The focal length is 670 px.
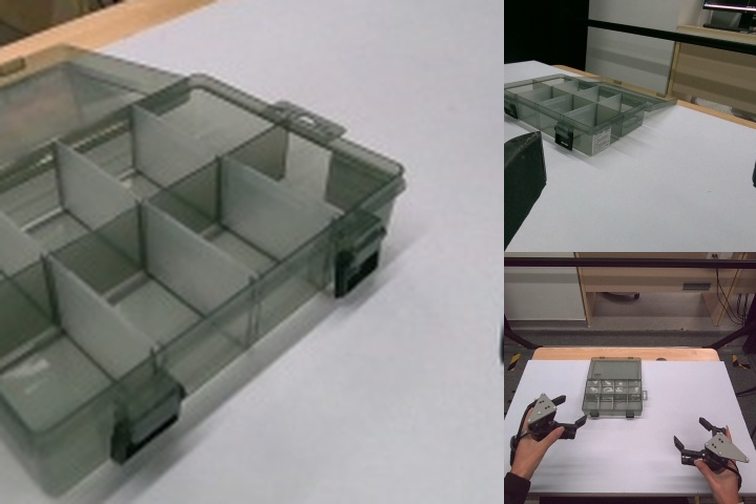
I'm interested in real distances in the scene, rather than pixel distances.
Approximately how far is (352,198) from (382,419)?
0.366 ft

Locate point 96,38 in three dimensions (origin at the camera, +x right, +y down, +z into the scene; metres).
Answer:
(-0.125, -0.172, 0.516)

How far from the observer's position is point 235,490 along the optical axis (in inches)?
9.00

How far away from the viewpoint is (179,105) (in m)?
0.36

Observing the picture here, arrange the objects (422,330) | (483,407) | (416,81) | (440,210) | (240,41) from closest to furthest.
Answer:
(483,407) → (422,330) → (440,210) → (416,81) → (240,41)

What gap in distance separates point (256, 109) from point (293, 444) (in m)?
0.17

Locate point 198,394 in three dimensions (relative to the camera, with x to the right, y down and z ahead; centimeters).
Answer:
(-2.1, 5.4, 25.5)

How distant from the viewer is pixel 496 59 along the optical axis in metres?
0.48

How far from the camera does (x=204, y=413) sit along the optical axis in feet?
0.82

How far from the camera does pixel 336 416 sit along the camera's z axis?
0.836 ft

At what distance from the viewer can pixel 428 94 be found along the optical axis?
1.435 ft

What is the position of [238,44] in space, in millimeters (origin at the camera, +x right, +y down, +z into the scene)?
(-11, -149, 478)

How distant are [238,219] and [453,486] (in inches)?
5.50

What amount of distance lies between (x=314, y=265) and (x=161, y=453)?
0.09 meters

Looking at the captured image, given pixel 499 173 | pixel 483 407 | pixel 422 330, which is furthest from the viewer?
pixel 499 173

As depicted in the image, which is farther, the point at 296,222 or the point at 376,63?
the point at 376,63

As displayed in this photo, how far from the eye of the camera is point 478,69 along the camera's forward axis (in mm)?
466

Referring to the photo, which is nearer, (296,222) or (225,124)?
(296,222)

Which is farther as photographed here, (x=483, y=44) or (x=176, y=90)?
(x=483, y=44)

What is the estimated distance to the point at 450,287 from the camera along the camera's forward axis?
30.9 cm

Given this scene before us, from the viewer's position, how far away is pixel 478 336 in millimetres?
290

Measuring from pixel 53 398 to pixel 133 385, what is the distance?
5.3 cm

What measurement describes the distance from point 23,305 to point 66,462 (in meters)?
0.07
